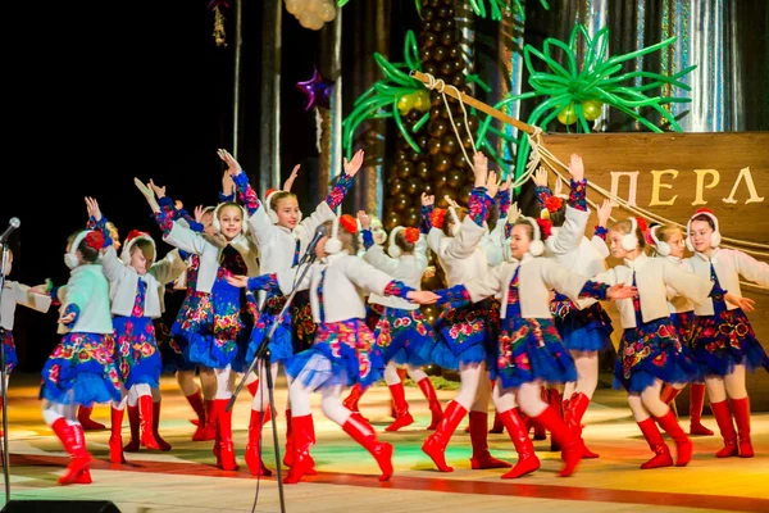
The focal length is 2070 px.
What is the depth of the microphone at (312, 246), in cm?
790.3
